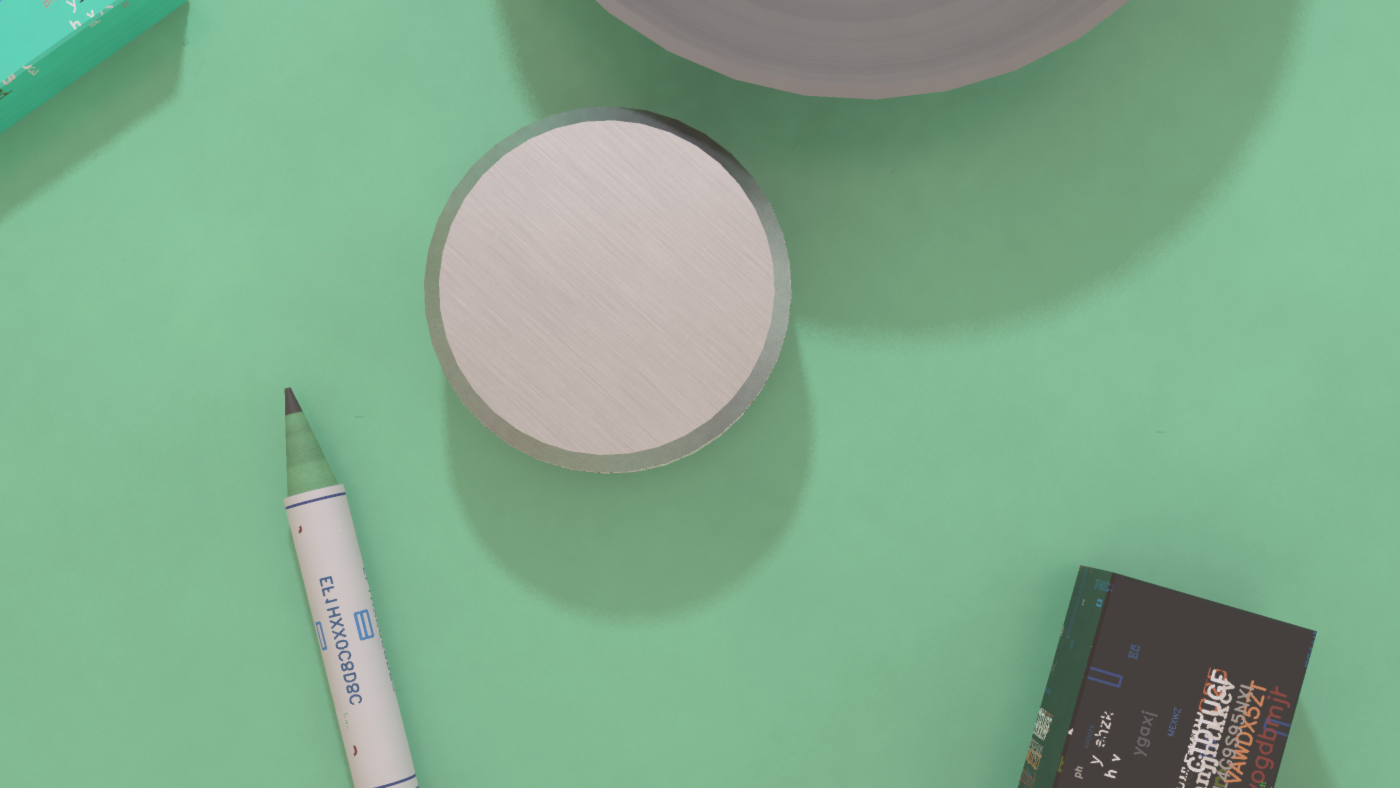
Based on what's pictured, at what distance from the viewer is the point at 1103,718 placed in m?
0.453

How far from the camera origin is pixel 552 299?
46.3cm

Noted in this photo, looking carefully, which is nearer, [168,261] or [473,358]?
[473,358]

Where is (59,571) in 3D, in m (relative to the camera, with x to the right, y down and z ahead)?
(-0.157, 0.043, 0.495)

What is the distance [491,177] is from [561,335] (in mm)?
40

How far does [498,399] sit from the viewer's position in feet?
1.515

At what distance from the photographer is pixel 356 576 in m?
0.483

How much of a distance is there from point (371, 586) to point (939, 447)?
14.3 centimetres

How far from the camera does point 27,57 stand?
473 millimetres

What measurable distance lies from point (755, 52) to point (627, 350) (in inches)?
2.97

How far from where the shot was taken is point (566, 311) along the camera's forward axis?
46.3 centimetres

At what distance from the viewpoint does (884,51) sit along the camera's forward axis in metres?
0.474

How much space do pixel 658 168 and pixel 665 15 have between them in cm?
3.5

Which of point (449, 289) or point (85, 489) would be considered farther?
point (85, 489)

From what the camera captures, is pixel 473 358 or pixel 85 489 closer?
pixel 473 358

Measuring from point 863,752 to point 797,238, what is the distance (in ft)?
0.417

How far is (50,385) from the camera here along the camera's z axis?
0.497 meters

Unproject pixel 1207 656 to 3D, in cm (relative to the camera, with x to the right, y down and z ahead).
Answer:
(11.4, 5.9, 45.4)

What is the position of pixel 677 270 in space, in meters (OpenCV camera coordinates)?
(-0.005, -0.028, 0.463)

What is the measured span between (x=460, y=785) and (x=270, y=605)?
0.064 metres

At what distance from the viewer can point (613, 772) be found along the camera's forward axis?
0.493 meters
